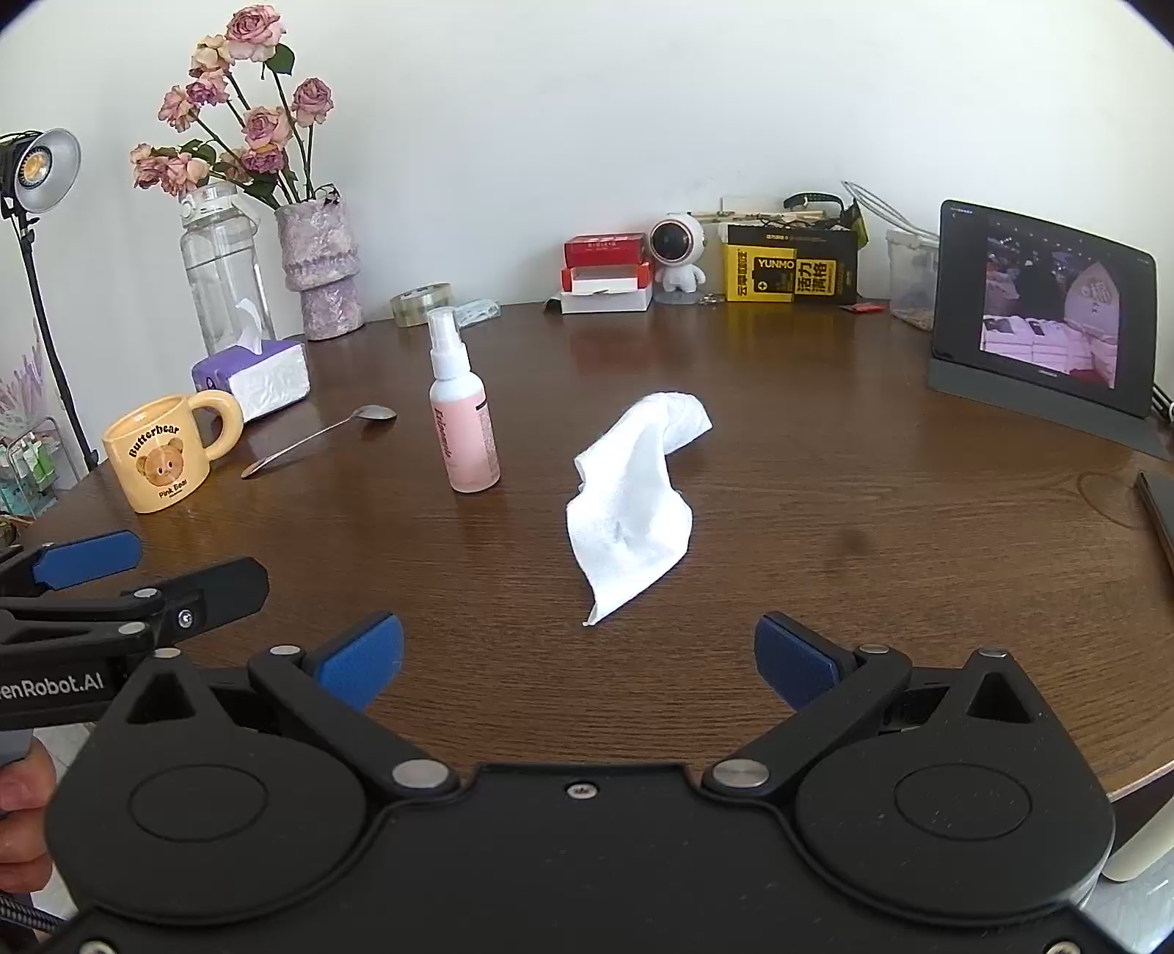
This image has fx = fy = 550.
On a mirror-reversed display of this view, which side of the tissue pack would the spray bottle at [461, 418] show up on, left or right?
Answer: left
In a mirrored, selfie-style preview of this shot, which way from the spray bottle at [461, 418] is the tissue pack: right or left?
Answer: right
If a sonar at the camera pinged, whose echo would come back last, the spray bottle at [461, 418] or the tissue pack?
Answer: the tissue pack
